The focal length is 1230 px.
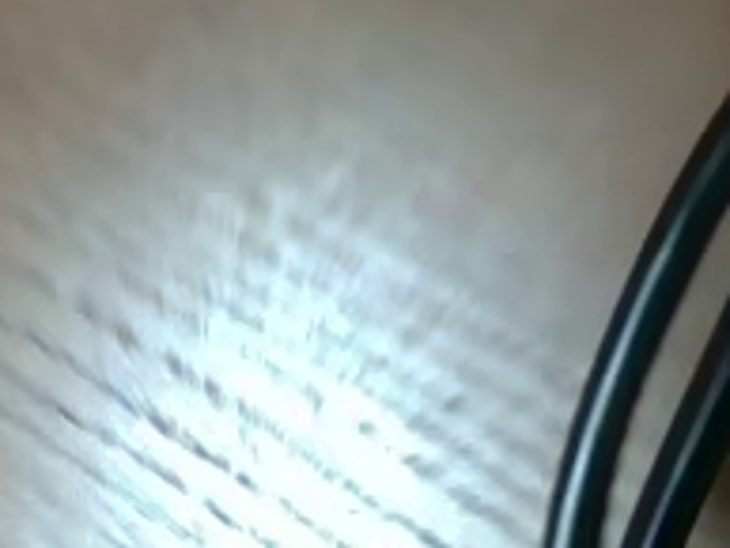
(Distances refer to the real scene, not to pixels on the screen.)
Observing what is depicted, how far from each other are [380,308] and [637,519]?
31 mm

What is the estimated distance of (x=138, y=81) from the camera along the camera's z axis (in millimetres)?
122

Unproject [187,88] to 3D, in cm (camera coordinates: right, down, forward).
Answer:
(-1.6, -1.7, 12.0)

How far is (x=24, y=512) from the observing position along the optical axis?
138 mm

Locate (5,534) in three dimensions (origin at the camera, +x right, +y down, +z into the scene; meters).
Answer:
(-0.038, 0.028, 0.139)

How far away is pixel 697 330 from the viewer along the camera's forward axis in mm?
106

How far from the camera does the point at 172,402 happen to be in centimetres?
12.8

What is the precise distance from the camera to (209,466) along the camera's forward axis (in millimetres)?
128

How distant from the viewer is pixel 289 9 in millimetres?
115

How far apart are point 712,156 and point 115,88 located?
5.7cm

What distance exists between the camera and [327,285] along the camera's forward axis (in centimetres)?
12.0

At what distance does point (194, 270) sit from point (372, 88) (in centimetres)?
2.6

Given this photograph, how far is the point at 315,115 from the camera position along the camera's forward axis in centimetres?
11.6

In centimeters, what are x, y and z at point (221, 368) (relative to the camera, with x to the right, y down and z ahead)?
(-1.4, 0.9, 12.6)

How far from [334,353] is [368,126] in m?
0.022

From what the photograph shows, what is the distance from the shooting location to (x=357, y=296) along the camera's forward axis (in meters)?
0.119

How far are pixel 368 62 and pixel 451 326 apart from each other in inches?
1.00
